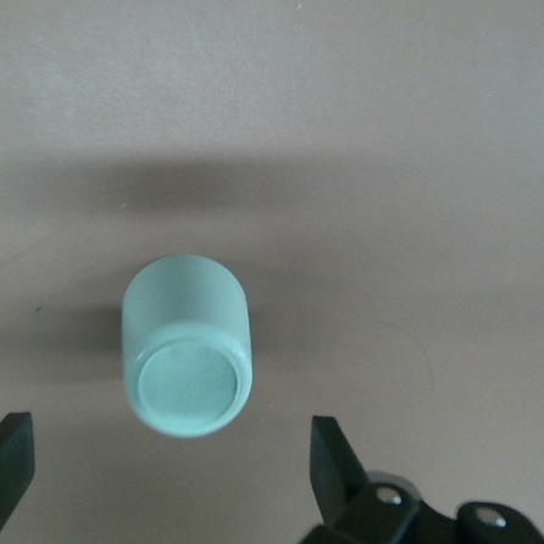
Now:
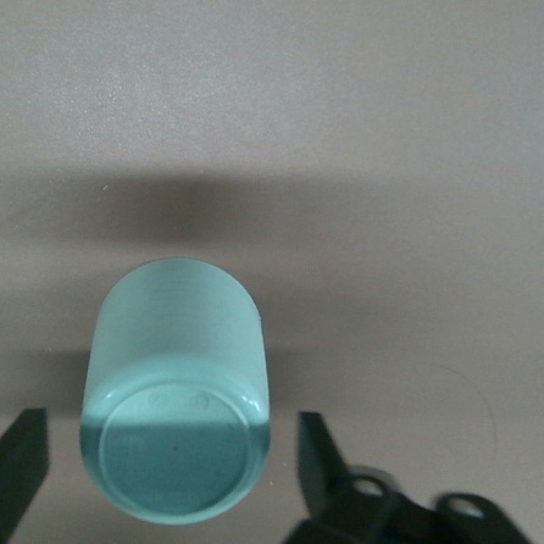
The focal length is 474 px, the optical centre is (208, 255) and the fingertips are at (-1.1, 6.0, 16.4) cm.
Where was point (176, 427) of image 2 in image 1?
[188, 368]
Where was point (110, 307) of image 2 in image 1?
[132, 296]
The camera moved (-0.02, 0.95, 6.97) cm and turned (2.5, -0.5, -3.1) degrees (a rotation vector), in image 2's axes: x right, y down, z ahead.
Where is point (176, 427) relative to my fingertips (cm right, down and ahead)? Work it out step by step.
In image 1: (188, 368)
Lens distortion: small
Without the rotation = (188, 368) rotated by (-2.5, 0.5, 3.1) degrees = (185, 389)
Shift in y = 389 - 427 = -38 px
Pixels from centre = 389 - 255 = 134 px
Depth = (focal length · move down - pixels from centre · move ahead) / shift = (474 · 0.95 - 134 · 6.97) / (-38) = (450.3 - 933.98) / (-38) = -483.68 / (-38) = 12.7 cm
Right of the camera = (x - centre x) · depth / focal length = (176 - 208) · 12.7 / 474 = -0.9 cm
Down from the camera = (y - centre y) · depth / focal length = (427 - 255) · 12.7 / 474 = 4.6 cm
Offset = (right, down, depth) - fingertips = (-0.9, 4.6, 12.7) - (-1.1, 6.0, 16.4) = (0.2, -1.4, -3.7) cm
If I closed now, would that point be between the fingertips? maybe
